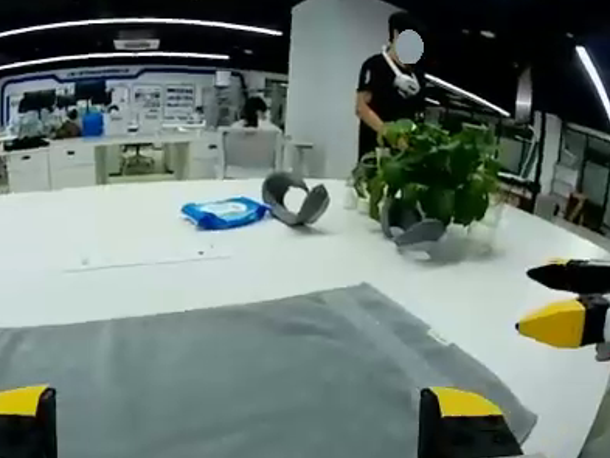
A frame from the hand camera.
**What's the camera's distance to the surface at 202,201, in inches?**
33.5 in, roughly.

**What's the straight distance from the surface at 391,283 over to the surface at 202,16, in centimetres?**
~552.1 cm

